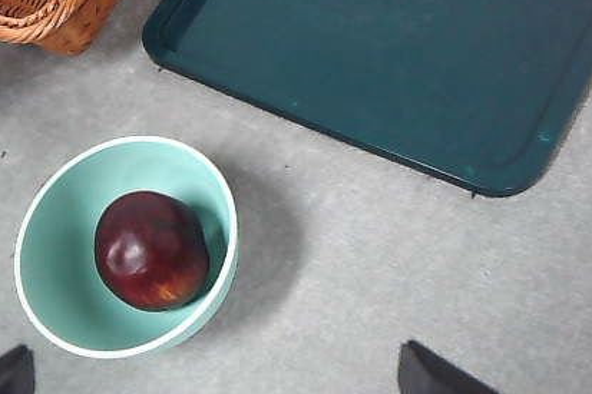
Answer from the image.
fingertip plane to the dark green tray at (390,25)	30.6 centimeters
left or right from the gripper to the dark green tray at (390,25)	right
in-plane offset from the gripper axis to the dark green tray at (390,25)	10.6 centimeters to the right and 3.4 centimeters up
